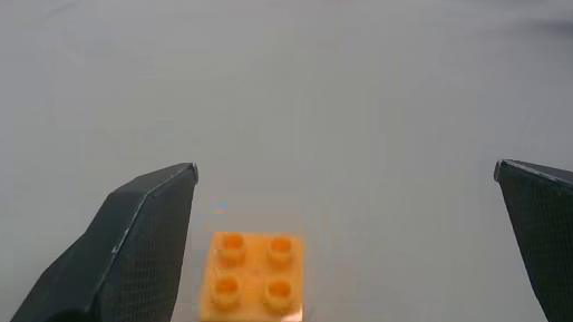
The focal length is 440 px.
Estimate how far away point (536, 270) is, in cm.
8.4
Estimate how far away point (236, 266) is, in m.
0.139
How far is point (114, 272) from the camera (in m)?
0.060
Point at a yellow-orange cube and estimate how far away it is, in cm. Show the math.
Location: (251, 299)
Edges: (201, 300), (302, 303)
Span in the image = √((302 − 201)² + (303 − 300)²) = 101 px
Actual span ≈ 3.0 cm
Distance = focal length × actual span ÷ span in the image = 440 × 3.0 ÷ 101 = 13.1 cm
